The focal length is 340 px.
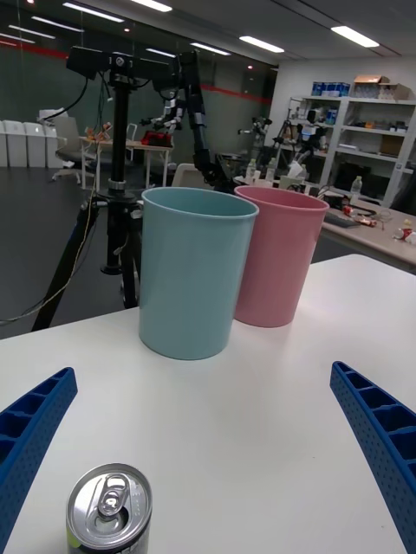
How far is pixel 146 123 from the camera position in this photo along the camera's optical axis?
224.95 inches

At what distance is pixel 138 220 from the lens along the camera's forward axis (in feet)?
2.803

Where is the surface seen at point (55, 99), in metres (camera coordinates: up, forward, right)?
(3.207, 6.042, -2.715)

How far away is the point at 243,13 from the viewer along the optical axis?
17.742 ft

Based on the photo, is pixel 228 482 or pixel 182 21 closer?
pixel 228 482

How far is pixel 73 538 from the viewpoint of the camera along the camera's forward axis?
0.196 m

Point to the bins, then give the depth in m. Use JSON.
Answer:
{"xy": [198, 271], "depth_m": 0.437}

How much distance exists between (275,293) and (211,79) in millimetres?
7623

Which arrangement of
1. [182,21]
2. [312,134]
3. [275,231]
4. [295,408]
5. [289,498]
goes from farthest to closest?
[182,21], [312,134], [275,231], [295,408], [289,498]

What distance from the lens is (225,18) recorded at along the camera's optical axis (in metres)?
5.765

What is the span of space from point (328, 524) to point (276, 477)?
58mm

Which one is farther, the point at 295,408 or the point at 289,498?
the point at 295,408

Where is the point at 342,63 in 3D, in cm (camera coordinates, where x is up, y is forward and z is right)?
(434.8, 680.0, 275.2)

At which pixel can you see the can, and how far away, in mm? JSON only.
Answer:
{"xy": [110, 518], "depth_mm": 207}

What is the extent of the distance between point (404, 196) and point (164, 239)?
3028 millimetres

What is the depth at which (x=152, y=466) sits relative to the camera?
34.2 cm

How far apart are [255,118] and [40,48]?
14.287ft

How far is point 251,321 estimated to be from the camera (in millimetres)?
617

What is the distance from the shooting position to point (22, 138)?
5.511 meters
